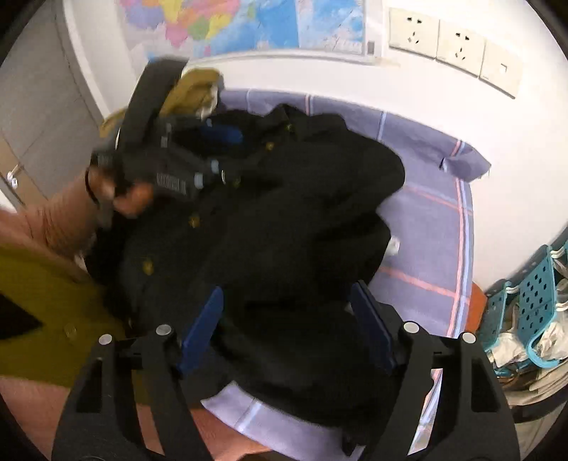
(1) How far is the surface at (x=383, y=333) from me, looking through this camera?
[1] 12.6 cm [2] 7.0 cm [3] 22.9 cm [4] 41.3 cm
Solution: [2]
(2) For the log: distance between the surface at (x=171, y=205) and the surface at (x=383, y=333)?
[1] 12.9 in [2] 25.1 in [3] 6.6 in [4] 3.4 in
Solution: [1]
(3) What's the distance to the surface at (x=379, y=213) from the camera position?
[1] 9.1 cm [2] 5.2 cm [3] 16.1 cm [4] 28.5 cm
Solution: [4]
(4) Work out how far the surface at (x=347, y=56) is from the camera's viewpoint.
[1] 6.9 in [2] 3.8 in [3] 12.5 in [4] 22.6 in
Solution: [3]
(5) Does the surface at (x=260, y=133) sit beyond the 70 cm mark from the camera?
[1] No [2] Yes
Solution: [1]
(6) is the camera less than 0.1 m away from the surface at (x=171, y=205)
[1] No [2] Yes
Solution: [1]
